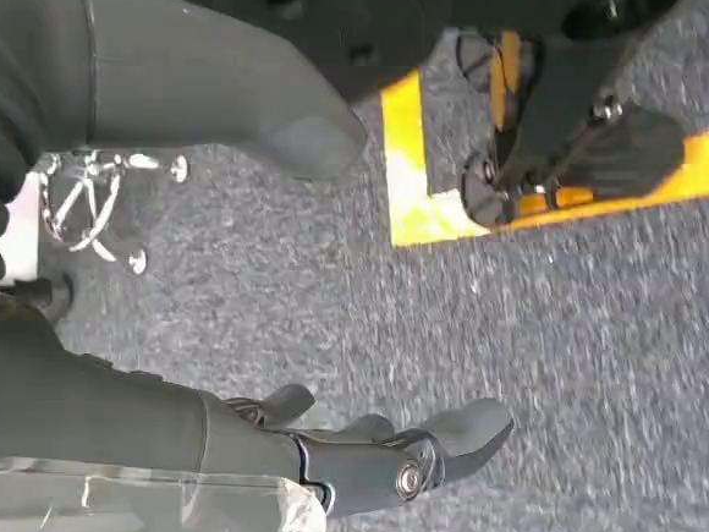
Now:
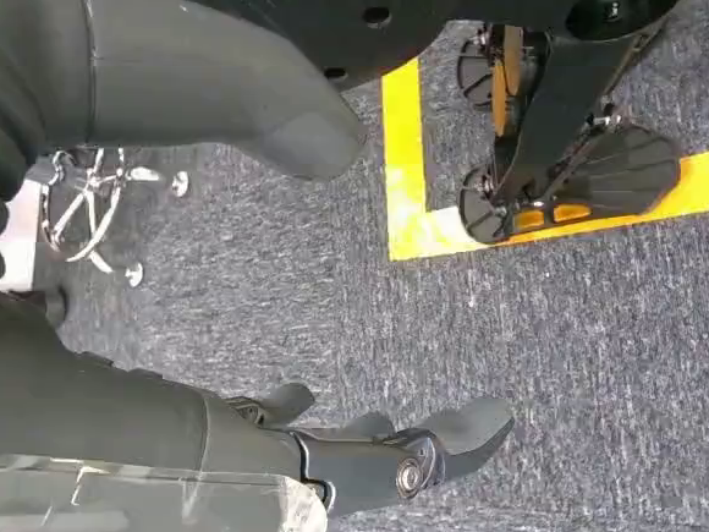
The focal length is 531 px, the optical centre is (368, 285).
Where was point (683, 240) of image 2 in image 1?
[687, 223]
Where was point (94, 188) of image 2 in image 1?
[93, 176]
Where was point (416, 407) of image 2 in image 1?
[421, 392]
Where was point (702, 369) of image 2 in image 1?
[705, 353]
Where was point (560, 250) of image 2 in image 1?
[563, 234]
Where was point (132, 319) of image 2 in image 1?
[138, 306]
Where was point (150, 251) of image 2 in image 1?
[153, 238]
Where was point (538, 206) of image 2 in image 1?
[540, 191]
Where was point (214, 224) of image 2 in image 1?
[215, 210]
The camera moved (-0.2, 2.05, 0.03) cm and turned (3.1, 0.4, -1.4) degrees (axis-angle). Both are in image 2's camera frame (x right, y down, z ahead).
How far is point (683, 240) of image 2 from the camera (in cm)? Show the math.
Match in image 1: (687, 223)
Lens distortion: small
With the camera's turn undone = (687, 223) rotated by (-3.1, -0.4, 1.4) degrees = (682, 260)
Disparity in y = 260 - 240 = 20 px
Pixels from centre = 260 - 285 = -25 px
Depth = (focal length · move down - pixels from centre · move ahead) / disparity = (531 · 2.05 - (-25) · 0.03) / 20 = (1088.55 - (-0.75)) / 20 = 1089.3 / 20 = 54.5 cm
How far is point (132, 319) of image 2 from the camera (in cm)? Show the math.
Match in image 1: (138, 306)
Lens distortion: small
With the camera's turn undone = (138, 306) rotated by (-3.1, -0.4, 1.4) degrees = (132, 329)
Disparity in y = 329 - 319 = 10 px
Pixels from centre = 329 - 285 = 44 px
Depth = (focal length · move down - pixels from centre · move ahead) / disparity = (531 · 2.05 - 44 · 0.03) / 10 = (1088.55 - 1.32) / 10 = 1087.23 / 10 = 108.7 cm
